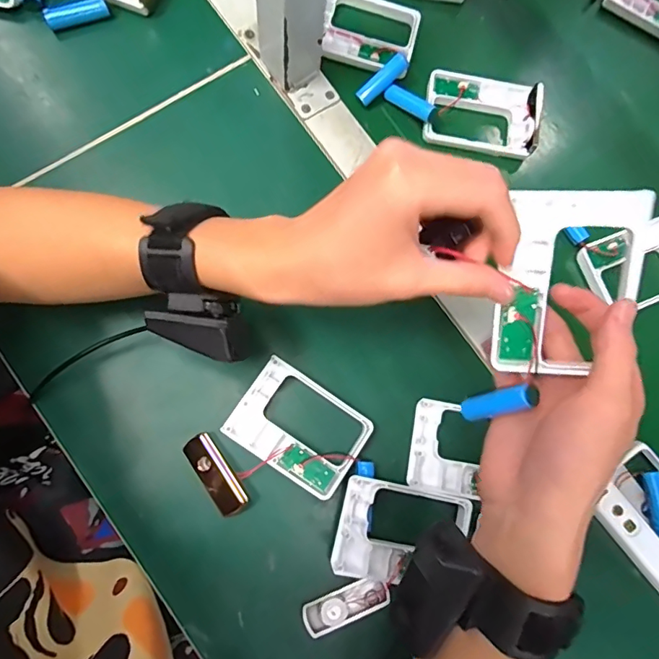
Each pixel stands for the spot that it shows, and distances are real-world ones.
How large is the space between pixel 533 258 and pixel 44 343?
343mm

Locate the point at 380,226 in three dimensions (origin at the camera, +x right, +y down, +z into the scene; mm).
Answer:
(23, -47, 224)

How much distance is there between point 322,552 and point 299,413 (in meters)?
0.103

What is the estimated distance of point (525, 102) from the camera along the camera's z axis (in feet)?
1.448

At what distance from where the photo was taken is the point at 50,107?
41.1cm

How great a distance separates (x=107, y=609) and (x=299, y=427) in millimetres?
173

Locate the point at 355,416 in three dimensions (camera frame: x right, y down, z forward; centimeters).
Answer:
(1.9, 6.5, 36.3)

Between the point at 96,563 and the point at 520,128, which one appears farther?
the point at 520,128

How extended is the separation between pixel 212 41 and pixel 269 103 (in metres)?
0.070

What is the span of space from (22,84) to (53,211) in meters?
0.189

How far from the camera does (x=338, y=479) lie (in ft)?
1.159

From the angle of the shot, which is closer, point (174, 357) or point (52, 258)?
point (52, 258)

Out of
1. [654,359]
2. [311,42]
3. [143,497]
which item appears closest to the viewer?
[143,497]

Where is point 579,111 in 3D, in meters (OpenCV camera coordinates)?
(0.260, -0.225, 0.508)

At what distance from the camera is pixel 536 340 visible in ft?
0.845

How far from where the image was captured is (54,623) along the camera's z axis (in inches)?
11.82

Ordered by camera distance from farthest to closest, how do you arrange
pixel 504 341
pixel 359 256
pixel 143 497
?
1. pixel 143 497
2. pixel 504 341
3. pixel 359 256

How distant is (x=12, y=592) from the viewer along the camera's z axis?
10.77 inches

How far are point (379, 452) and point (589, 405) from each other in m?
0.177

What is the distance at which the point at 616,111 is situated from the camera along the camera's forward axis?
49.8 cm

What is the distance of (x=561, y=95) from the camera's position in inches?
19.99

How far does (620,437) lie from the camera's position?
0.226m

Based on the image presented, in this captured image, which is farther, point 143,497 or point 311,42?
point 311,42
